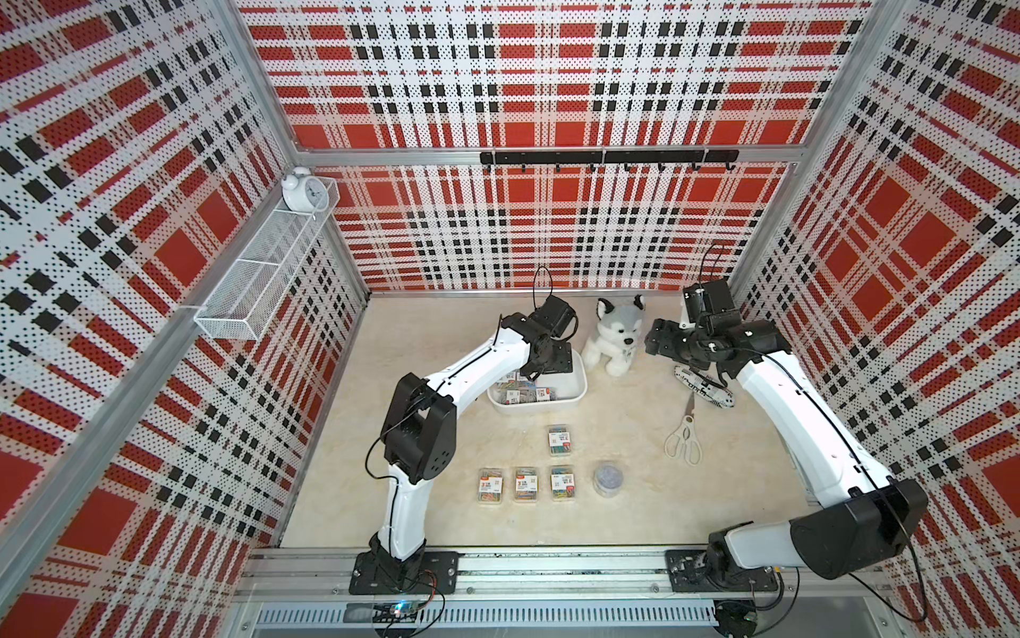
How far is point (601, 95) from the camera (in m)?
0.83
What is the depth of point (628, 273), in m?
1.26
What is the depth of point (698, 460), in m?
0.89
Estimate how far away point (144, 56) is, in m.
0.58
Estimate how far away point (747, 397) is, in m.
0.99
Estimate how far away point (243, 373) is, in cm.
76.4
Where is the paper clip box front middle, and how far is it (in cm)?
(492, 479), 84.7 cm
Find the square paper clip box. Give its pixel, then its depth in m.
(562, 479), 0.844 m
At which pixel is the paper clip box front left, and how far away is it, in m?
(526, 478), 0.846 m
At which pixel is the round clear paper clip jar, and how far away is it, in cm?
(607, 479), 84.2 cm
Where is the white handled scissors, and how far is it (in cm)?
(686, 438), 92.3 cm
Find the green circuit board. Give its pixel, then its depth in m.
(406, 610), 0.702 m
